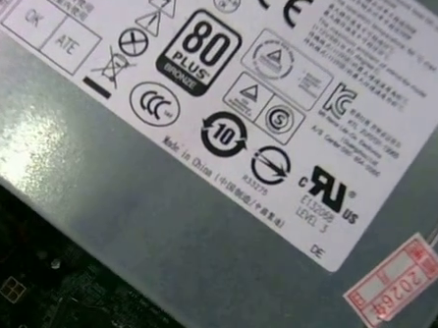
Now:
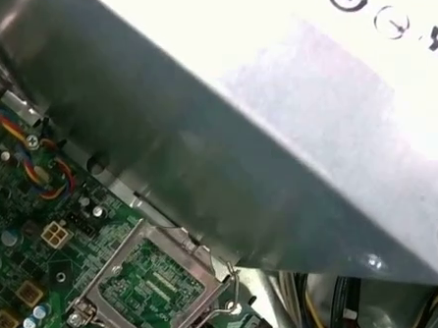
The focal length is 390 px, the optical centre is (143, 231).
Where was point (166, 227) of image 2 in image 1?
hidden
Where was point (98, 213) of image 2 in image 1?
[57, 266]
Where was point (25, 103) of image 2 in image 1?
out of view
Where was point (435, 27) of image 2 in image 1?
[317, 167]
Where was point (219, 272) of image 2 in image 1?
hidden
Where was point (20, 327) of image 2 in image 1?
out of view
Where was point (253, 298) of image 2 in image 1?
out of view
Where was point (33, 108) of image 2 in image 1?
out of view
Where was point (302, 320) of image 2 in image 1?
out of view
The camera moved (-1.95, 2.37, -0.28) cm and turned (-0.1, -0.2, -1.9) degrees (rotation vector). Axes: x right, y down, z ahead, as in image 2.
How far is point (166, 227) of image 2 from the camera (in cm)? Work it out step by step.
In image 1: hidden, so can't triangulate
Depth by eye ≈ 19.5 cm
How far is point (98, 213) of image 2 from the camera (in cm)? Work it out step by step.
In image 1: (57, 266)
Lens distortion: small
With the camera's turn undone = (57, 266) rotated by (0.1, 0.2, 1.9) degrees = (57, 262)
Disparity in y = 262 - 213 = 49 px
Pixels from centre = 262 - 231 = 31 px
Depth = (focal length * move down - pixels from centre * move ahead) / disparity = (390 * 2.37 - 31 * (-0.28)) / 49 = (924.3 - (-8.68)) / 49 = 932.98 / 49 = 19.0 cm
